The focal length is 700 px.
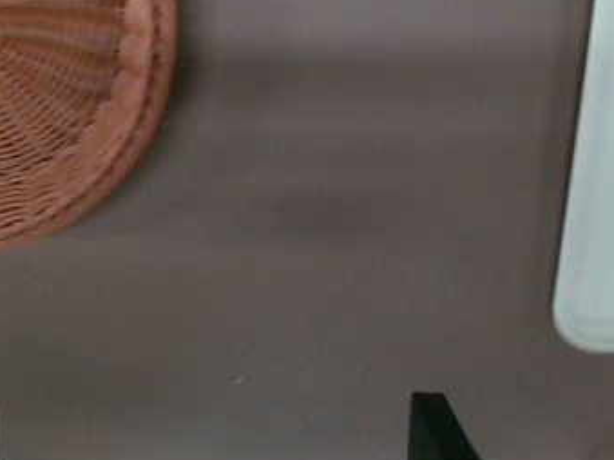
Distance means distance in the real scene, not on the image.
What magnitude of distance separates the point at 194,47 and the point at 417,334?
9.78 inches

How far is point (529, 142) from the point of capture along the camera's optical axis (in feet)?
1.46

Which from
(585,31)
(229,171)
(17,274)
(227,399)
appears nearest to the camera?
(585,31)

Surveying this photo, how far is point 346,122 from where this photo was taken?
443 millimetres

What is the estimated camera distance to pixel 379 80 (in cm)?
43.1

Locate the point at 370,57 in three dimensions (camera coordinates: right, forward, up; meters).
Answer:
(0.038, 0.425, 0.106)

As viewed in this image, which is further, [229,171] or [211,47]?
[229,171]

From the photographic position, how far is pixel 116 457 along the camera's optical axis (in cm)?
56.1

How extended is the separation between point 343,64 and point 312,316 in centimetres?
17.9

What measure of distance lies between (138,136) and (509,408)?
1.083ft

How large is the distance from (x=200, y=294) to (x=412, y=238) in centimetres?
15.2

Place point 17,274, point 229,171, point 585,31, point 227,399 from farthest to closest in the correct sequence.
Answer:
1. point 227,399
2. point 17,274
3. point 229,171
4. point 585,31

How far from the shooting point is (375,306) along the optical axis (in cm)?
49.7

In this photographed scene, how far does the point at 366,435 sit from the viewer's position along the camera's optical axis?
542mm

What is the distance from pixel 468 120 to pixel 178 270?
21.9 cm

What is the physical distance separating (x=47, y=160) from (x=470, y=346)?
31.3 cm

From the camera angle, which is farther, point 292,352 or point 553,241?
point 292,352

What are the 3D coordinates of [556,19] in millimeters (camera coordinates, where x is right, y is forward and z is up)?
(146, 413, 124)

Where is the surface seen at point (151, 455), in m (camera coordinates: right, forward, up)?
(-0.123, 0.558, -0.177)

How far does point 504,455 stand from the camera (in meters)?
0.54

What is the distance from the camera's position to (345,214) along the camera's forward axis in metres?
0.47

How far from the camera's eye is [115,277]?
0.49 meters
